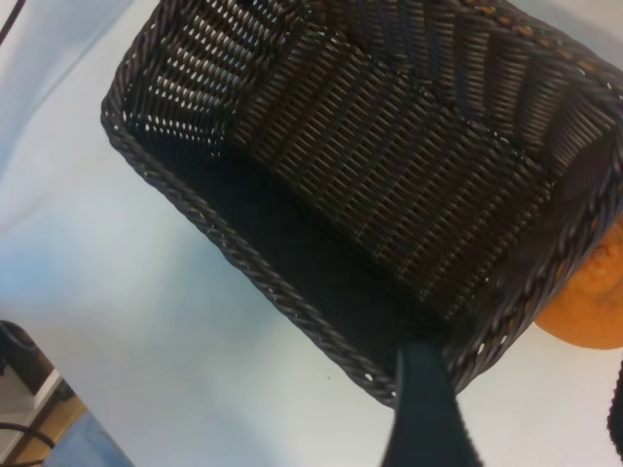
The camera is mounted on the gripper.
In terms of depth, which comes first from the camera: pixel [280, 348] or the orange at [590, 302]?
Looks like the orange at [590, 302].
